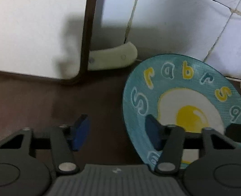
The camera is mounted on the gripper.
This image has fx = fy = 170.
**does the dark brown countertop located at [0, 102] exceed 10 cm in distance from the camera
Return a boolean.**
True

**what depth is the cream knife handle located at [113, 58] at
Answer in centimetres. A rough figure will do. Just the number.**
20

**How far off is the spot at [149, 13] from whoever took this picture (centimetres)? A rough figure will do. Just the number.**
20

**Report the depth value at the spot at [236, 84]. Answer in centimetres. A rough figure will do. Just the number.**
28

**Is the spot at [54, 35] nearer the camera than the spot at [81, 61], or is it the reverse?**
spot at [54, 35]

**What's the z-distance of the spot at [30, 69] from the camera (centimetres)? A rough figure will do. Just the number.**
18

